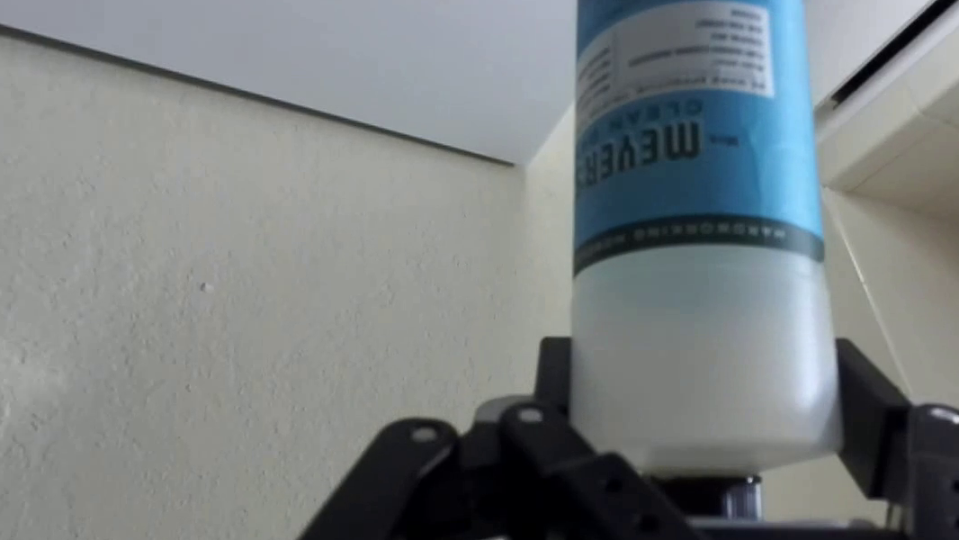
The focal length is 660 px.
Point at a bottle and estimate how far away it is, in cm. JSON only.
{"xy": [703, 383], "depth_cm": 13.2}
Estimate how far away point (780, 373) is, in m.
0.13
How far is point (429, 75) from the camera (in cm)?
50.2
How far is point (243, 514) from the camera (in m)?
0.37
